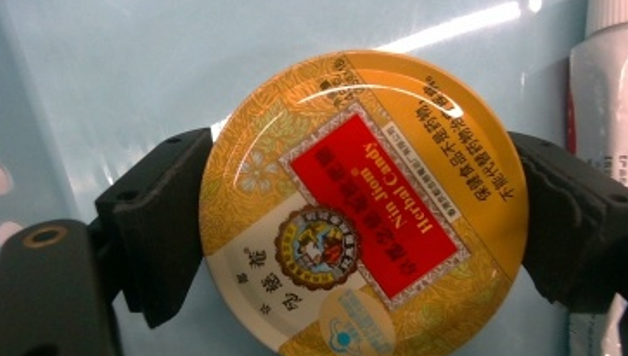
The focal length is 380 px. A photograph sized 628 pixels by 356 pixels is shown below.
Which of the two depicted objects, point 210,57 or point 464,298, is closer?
point 464,298

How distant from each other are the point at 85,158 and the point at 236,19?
5.8cm

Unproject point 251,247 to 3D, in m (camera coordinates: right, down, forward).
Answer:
(-0.012, 0.014, 0.075)

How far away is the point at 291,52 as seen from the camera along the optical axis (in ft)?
0.340

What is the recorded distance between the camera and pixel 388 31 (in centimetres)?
10.2

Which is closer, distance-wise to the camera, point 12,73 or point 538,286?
point 538,286

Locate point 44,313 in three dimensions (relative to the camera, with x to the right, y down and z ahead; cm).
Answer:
(-3.6, 1.8, 5.0)

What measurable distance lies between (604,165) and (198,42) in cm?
11.0

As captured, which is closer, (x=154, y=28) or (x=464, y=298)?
(x=464, y=298)

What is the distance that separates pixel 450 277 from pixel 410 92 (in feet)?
0.121

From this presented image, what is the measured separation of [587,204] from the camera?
0.062 metres

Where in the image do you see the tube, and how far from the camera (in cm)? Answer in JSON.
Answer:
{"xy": [627, 102], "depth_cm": 8.4}

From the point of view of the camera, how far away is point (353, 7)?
0.103 meters

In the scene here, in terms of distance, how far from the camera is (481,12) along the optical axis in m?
0.102

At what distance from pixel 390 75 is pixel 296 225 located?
0.113 ft

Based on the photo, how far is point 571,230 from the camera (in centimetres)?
6.4

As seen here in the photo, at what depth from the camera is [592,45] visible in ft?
0.297

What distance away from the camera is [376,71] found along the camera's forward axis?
0.237 feet
